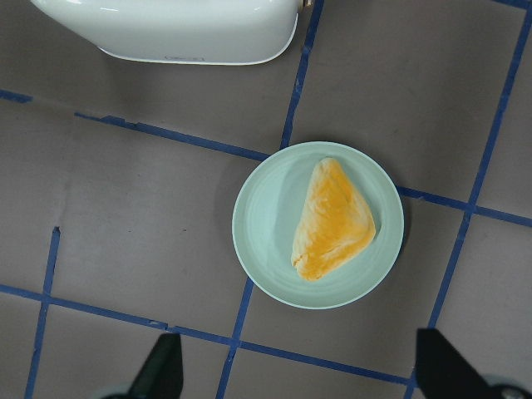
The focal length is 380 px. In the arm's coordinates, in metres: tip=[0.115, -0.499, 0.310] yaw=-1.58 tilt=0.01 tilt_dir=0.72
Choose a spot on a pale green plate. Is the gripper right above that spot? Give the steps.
Pale green plate: pixel (267, 224)
Spot straight below the gripper: (281, 226)
Gap right in the picture ≈ -0.017 m
Gap up in the picture ≈ 0.003 m
Picture right, in the arm's axes = (cos(yaw), sin(yaw)) = (cos(-1.58), sin(-1.58)) = (-0.009, -1.000)
Picture up, in the arm's axes = (-sin(yaw), cos(yaw)) = (1.000, -0.009)
Move = gap right · picture right + gap up · picture up = -0.017 · (-0.009, -1.000) + 0.003 · (1.000, -0.009) = (0.003, 0.017) m
Target = tip + move = (0.115, -0.499) + (0.003, 0.017) = (0.118, -0.482) m
Length of the move = √(0.003² + 0.017²) = 0.017 m
Lined up (within 0.02 m)? 0.017 < 0.02, so yes
